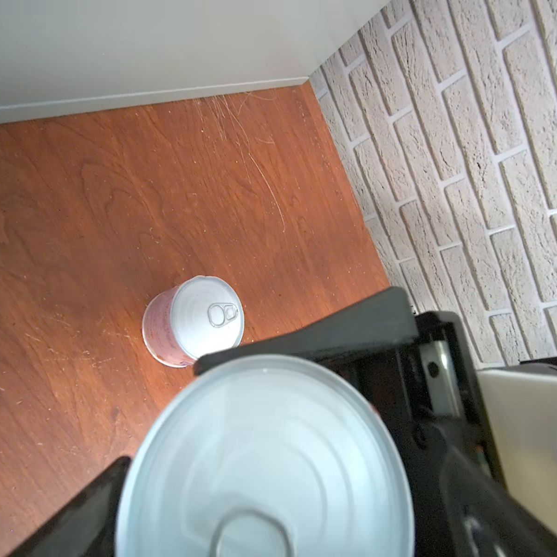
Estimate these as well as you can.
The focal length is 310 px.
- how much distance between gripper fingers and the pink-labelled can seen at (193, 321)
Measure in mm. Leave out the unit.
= 200
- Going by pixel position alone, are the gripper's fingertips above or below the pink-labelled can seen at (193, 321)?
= below
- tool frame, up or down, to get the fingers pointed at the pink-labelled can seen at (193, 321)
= down
